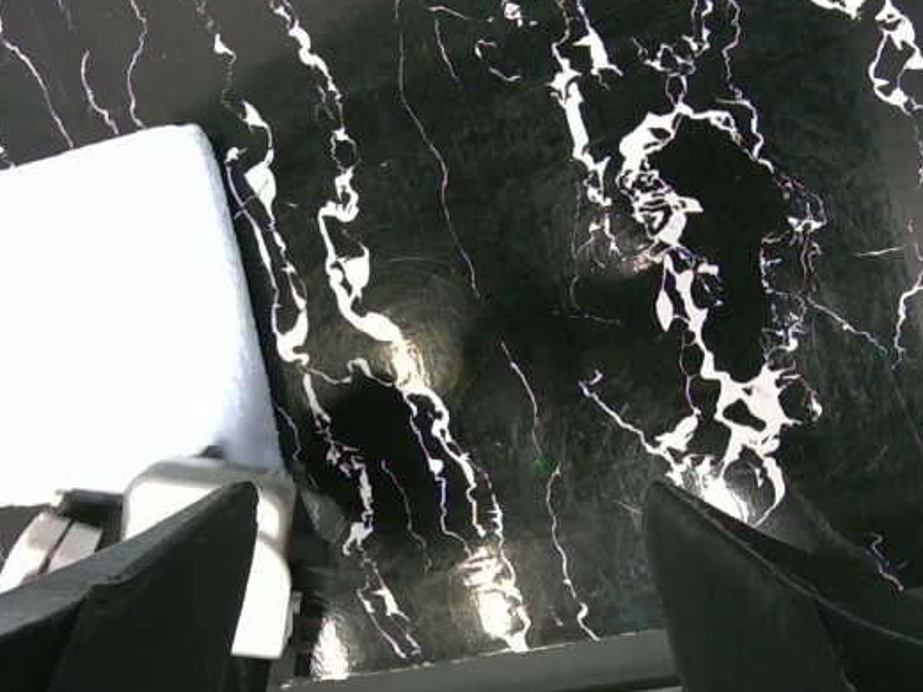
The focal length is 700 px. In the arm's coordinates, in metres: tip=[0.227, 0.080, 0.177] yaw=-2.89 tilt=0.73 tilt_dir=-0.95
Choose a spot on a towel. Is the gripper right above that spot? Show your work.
Towel: pixel (71, 345)
Spot straight below the gripper: (568, 382)
Error right in the picture ≈ -0.257 m
Error up in the picture ≈ 0.012 m
Picture right, in the arm's axes = (cos(yaw), sin(yaw)) = (cos(-2.89), sin(-2.89)) = (-0.969, -0.249)
Picture up, in the arm's axes = (-sin(yaw), cos(yaw)) = (0.249, -0.969)
Move = error right × picture right + error up × picture up = -0.257 × (-0.969, -0.249) + 0.012 × (0.249, -0.969) = (0.252, 0.052) m
Target = tip + move = (0.227, 0.080) + (0.252, 0.052) = (0.479, 0.132) m
Distance to move = √(0.252² + 0.052²) = 0.257 m
Lined up (within 0.02 m)? 0.257 ≥ 0.02, so no
